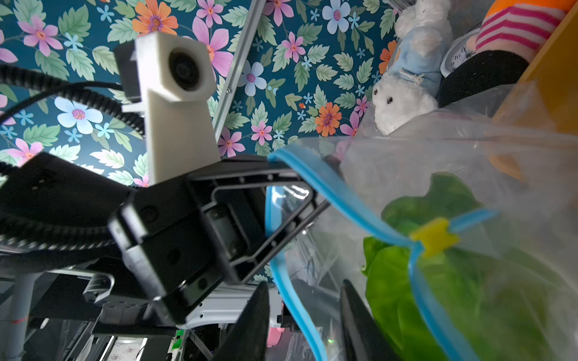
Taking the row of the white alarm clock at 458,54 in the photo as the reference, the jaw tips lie below it.
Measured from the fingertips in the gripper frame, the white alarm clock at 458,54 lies 26.8 centimeters to the right, 10.7 centimeters up and 33.3 centimeters forward.
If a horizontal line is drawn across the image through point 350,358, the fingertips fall above it.
